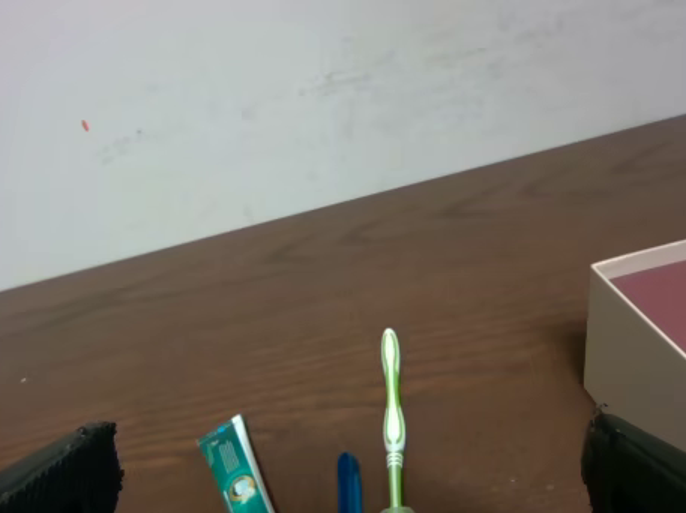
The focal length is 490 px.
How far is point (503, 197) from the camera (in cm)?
54.6
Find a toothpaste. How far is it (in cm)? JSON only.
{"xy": [225, 444], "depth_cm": 31.3}
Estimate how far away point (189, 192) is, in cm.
59.7
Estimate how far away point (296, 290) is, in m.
0.48
